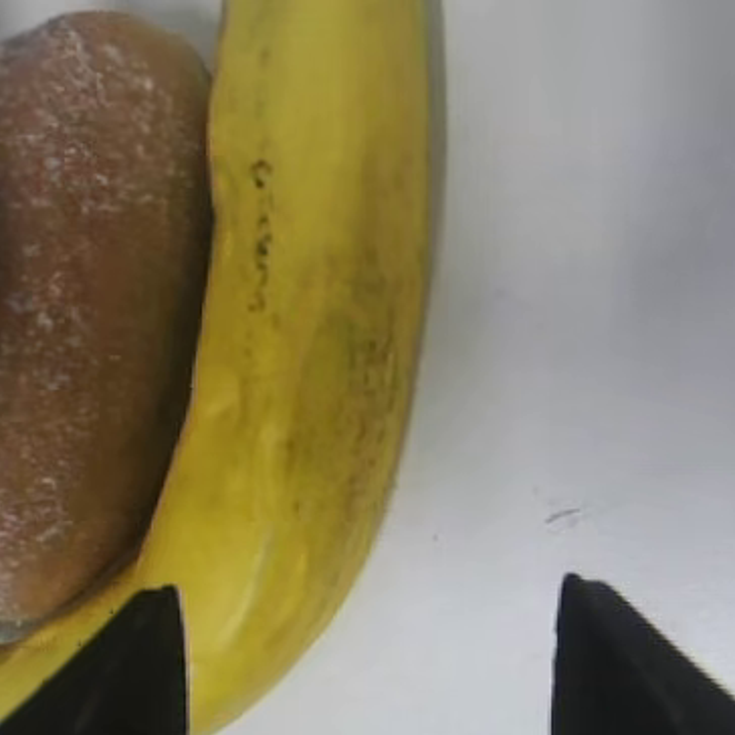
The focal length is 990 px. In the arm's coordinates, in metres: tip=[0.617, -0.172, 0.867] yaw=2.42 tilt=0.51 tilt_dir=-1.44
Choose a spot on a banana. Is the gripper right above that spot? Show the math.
Banana: at (301, 364)
Where the gripper would land: (513, 542)
Error right in the image: about -0.025 m
Error up in the image: about 0.035 m
Image right, in the arm's axes = (cos(yaw), sin(yaw)) = (cos(2.42), sin(2.42)) = (-0.751, 0.661)
Image up, in the arm's axes = (-sin(yaw), cos(yaw)) = (-0.661, -0.751)
Move = error right * image right + error up * image up = -0.025 * (-0.751, 0.661) + 0.035 * (-0.661, -0.751) = (-0.004, -0.043) m
Goal = tip + move = (0.617, -0.172) + (-0.004, -0.043) = (0.613, -0.215) m
Length of the move = sqrt((-0.004)^2 + (-0.043)^2) = 0.043 m
Lined up (within 0.02 m)? 0.043 >= 0.02, so no
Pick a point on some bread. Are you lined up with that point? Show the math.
Bread: at (29, 301)
Where the gripper would land: (513, 542)
Error right in the image: about -0.062 m
Error up in the image: about 0.044 m
Image right, in the arm's axes = (cos(yaw), sin(yaw)) = (cos(2.42), sin(2.42)) = (-0.751, 0.661)
Image up, in the arm's axes = (-sin(yaw), cos(yaw)) = (-0.661, -0.751)
Move = error right * image right + error up * image up = -0.062 * (-0.751, 0.661) + 0.044 * (-0.661, -0.751) = (0.017, -0.074) m
Goal = tip + move = (0.617, -0.172) + (0.017, -0.074) = (0.634, -0.246) m
Length of the move = sqrt(0.017^2 + (-0.074)^2) = 0.076 m
Lined up (within 0.02 m)? 0.076 >= 0.02, so no
